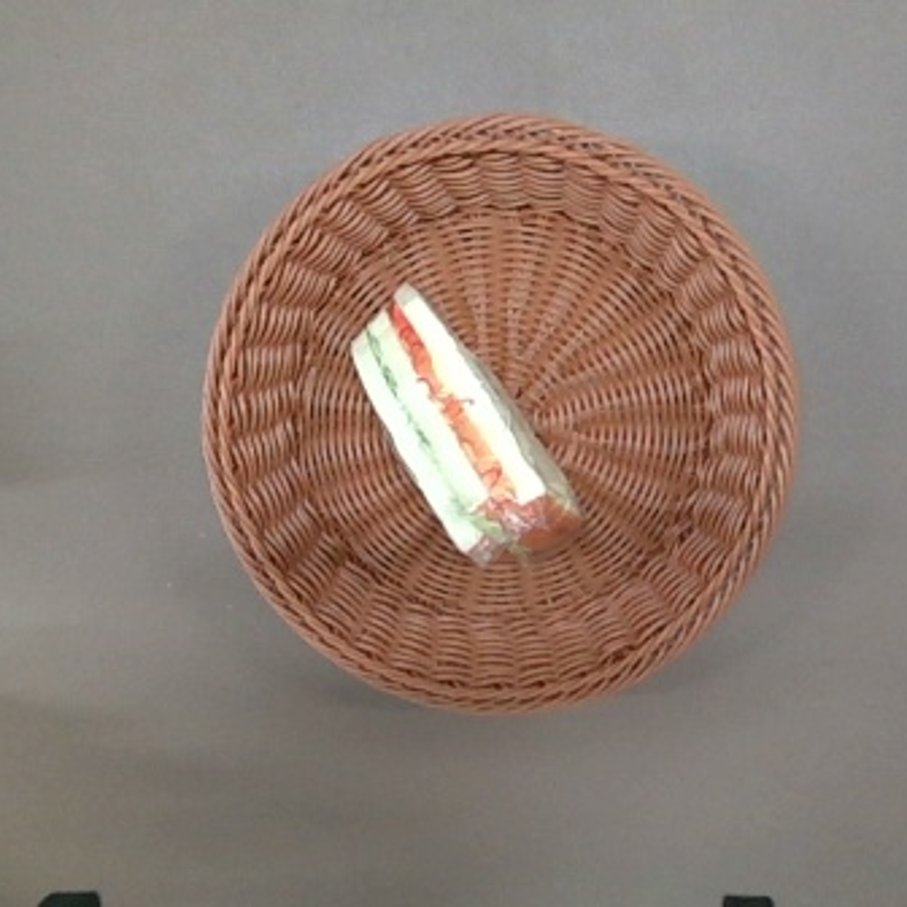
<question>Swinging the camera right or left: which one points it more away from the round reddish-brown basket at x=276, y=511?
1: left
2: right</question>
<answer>2</answer>
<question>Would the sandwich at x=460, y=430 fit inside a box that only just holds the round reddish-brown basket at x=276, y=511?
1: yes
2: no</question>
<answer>1</answer>
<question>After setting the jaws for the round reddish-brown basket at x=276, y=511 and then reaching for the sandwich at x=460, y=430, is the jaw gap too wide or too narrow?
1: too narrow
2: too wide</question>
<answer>2</answer>
